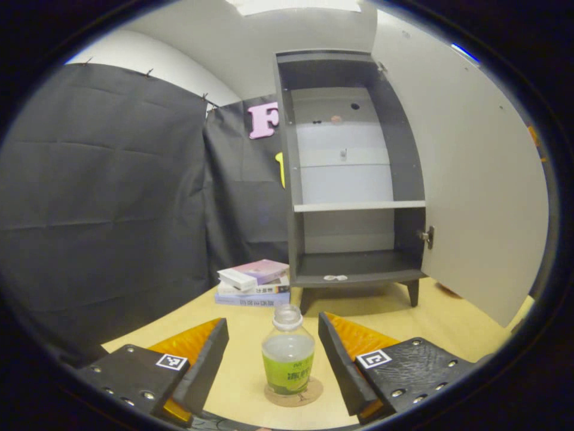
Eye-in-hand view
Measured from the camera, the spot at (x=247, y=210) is 113.1 cm away.
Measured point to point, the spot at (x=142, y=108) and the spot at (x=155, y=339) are 125.8 cm apart.
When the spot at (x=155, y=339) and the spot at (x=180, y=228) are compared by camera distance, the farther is the spot at (x=180, y=228).
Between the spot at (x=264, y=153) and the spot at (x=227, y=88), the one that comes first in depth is the spot at (x=264, y=153).
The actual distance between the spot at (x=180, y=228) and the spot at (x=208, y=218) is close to 22.0 cm.
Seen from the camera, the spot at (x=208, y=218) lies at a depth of 114.5 cm.
